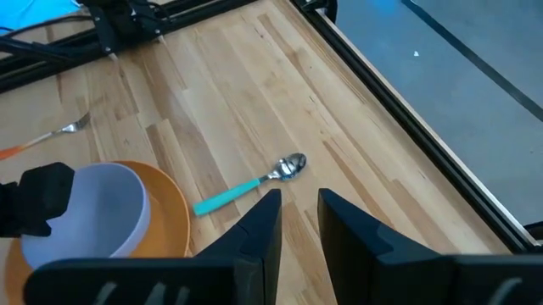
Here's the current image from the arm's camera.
Going to the teal handle and then back again, does the gripper move rightward first, in the camera's view?
no
If a conveyor moved the teal handle sideways until it reached the gripper, would it carry the teal handle left or right in the camera image?
right
